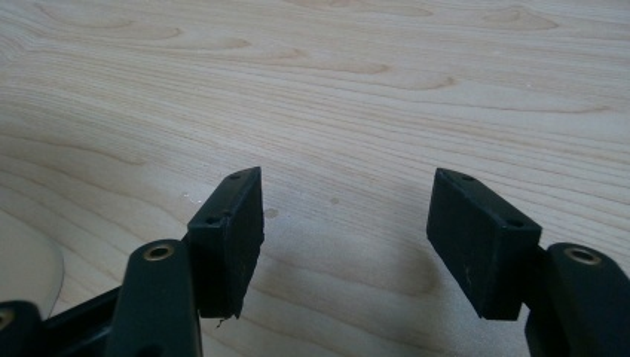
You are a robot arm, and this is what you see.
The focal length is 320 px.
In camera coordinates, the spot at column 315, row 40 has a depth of 18.7 cm.
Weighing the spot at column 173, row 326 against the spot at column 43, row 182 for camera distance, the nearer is the spot at column 173, row 326.
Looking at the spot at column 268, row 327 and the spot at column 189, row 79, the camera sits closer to the spot at column 268, row 327.
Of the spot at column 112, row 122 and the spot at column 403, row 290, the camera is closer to the spot at column 403, row 290.
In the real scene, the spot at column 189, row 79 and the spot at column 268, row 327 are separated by 13.7 cm, point to point.
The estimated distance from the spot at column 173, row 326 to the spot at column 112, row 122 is 14.9 cm.
